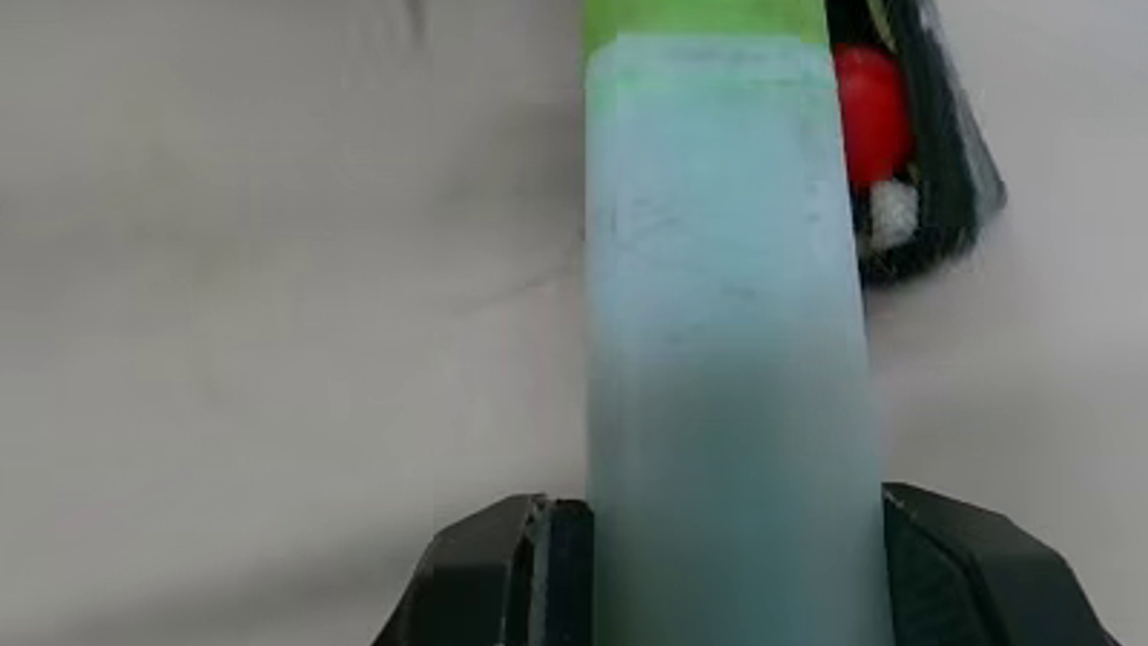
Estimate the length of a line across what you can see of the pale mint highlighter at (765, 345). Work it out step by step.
Real span ~ 2.3 cm
Edges: (593, 351), (865, 342)
Span in pixels = sqrt((865 - 593)**2 + (351 - 342)**2) = 272 px
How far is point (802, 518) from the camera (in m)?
0.090
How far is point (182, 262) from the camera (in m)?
0.193
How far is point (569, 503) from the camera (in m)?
0.089
